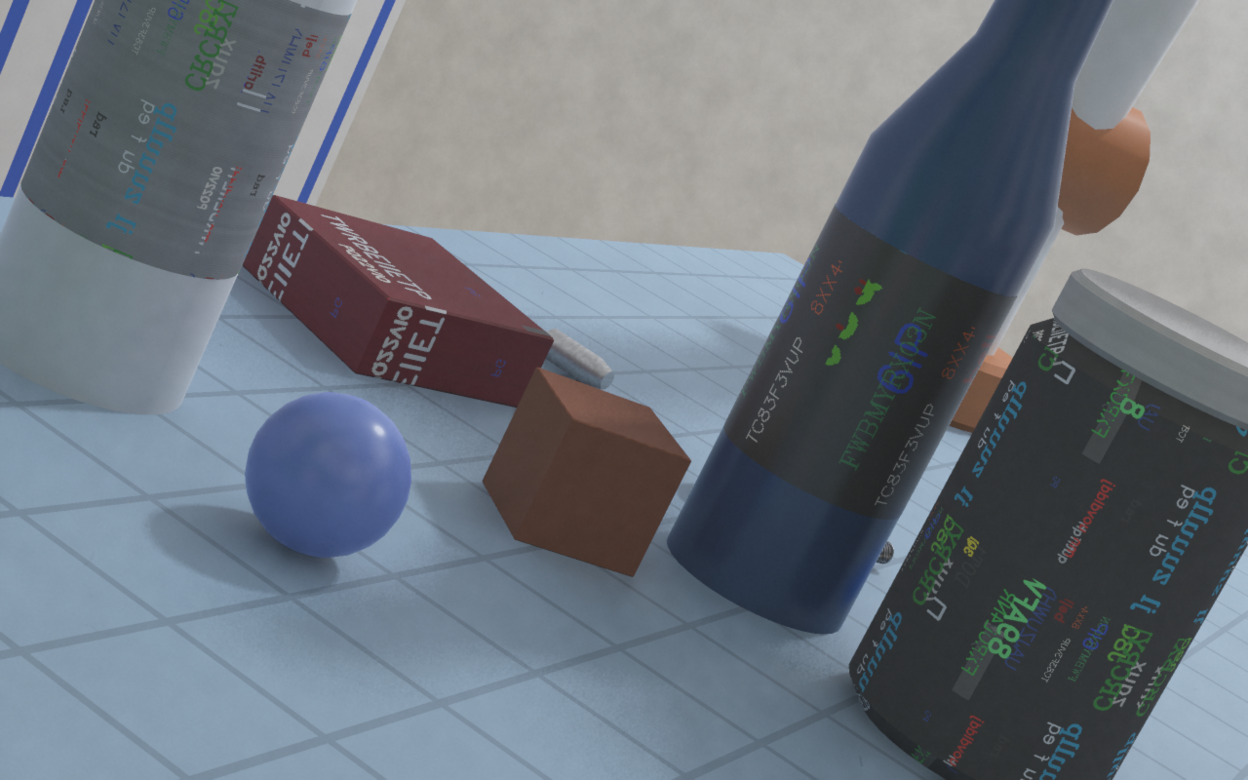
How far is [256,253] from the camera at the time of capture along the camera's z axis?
2.404ft

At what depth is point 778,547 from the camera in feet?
2.093

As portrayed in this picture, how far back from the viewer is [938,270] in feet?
2.021

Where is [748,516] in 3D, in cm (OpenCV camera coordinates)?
(3.6, 3.7, 64.0)

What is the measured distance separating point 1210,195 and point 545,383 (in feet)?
7.689

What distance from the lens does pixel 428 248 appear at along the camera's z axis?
76.2 cm

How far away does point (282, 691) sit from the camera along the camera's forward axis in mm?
455

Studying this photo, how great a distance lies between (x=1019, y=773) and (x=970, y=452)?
86mm

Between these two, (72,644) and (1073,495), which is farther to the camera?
(1073,495)

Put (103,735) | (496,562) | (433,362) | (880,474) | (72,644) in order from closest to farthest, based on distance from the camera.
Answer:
(103,735) → (72,644) → (496,562) → (880,474) → (433,362)

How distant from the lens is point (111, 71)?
53.7 cm

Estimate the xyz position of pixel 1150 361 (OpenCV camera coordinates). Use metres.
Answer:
(0.134, -0.007, 0.556)

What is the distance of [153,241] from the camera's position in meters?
0.545

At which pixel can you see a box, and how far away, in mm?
(395,303), 679 mm

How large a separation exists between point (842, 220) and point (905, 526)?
21.8cm

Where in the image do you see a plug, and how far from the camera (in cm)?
[579,361], 79.5 cm

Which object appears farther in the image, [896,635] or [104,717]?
[896,635]

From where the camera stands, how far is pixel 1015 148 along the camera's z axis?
61.3 cm
